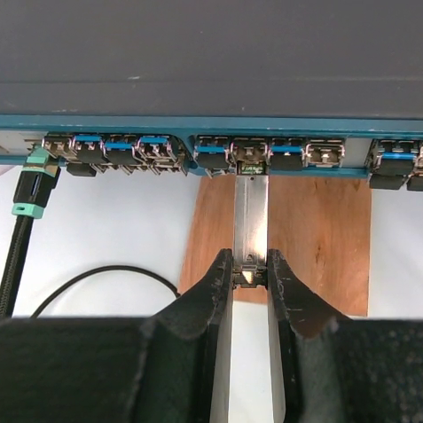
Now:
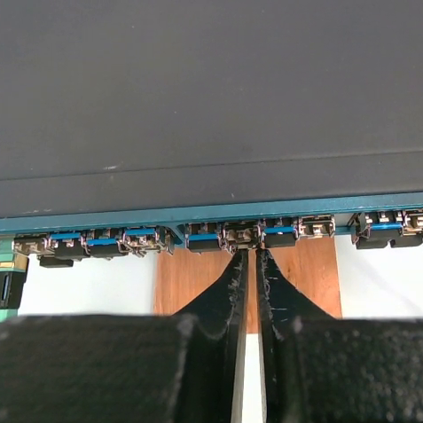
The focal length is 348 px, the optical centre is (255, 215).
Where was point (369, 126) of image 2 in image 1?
[394, 52]
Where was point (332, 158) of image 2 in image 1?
[349, 81]
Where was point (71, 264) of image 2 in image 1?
[94, 174]
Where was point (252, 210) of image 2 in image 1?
[260, 124]
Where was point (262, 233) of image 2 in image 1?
[269, 152]
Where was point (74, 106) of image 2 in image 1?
[110, 23]
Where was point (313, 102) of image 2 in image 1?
[338, 27]
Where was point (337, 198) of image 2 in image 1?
[348, 119]
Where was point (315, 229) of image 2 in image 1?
[323, 153]
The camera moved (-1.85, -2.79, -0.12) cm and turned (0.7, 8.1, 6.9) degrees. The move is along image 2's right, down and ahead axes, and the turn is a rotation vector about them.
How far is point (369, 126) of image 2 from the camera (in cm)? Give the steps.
Match in image 1: (394, 52)
Lens distortion: small
Without the rotation = (394, 52) rotated by (-0.7, -8.1, -6.9) degrees = (320, 52)
Shift in y = 52 - 126 = -74 px
Pixels from centre = 52 - 215 = -163 px
Depth = (focal length * move down - pixels from centre * move ahead) / shift = (348 * (-2.79) - (-163) * (-0.12)) / (-74) = (-970.92 - 19.56) / (-74) = -990.48 / (-74) = 13.4 cm
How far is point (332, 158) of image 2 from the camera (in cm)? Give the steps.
Match in image 1: (349, 81)
Lens distortion: small
Without the rotation = (349, 81) rotated by (-0.7, -8.1, -6.9) degrees = (282, 82)
Shift in y = 82 - 158 = -76 px
Pixels from centre = 82 - 215 = -133 px
Depth = (focal length * move down - pixels from centre * move ahead) / shift = (348 * (-2.79) - (-133) * (-0.12)) / (-76) = (-970.92 - 15.96) / (-76) = -986.88 / (-76) = 13.0 cm
